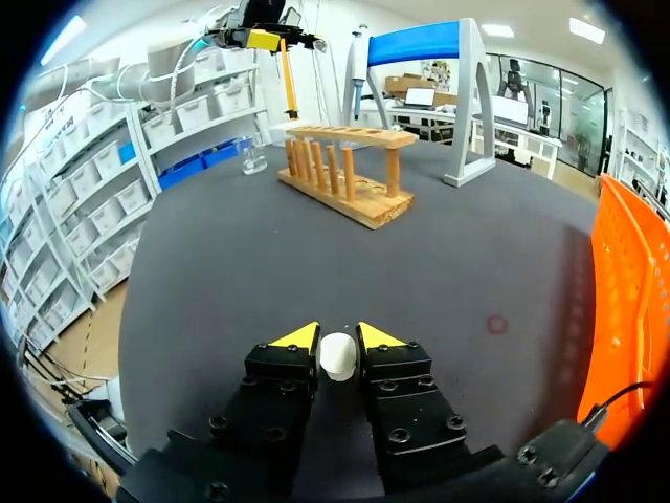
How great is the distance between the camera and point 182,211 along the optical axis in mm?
354

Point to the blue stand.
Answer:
[425, 48]

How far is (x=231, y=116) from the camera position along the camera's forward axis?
145.4 cm

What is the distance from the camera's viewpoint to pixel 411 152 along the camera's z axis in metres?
0.423

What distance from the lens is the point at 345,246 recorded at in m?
0.203

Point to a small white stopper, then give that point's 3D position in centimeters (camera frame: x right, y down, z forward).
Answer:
(337, 356), at (-0.1, 5.0, 9.0)

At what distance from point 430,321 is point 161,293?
25.5cm

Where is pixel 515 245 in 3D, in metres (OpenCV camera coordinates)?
(0.171, 0.001, 0.165)

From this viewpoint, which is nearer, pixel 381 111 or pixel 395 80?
pixel 381 111

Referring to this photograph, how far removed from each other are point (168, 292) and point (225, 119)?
5.993 ft

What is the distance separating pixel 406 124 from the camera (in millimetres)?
2926

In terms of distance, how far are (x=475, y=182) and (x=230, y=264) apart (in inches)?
13.55

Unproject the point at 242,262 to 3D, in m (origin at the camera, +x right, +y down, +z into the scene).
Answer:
(-0.096, 0.017, 0.204)

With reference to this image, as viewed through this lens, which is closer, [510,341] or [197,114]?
[510,341]

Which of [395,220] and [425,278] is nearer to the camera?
[425,278]

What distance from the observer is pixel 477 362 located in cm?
9.8

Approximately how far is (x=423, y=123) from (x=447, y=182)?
3431mm

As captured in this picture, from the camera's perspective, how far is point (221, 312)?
6.09 inches

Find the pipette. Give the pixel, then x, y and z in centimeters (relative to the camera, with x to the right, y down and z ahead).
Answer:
(358, 65), at (3.7, -35.3, 32.8)

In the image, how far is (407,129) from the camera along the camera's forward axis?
2924 mm
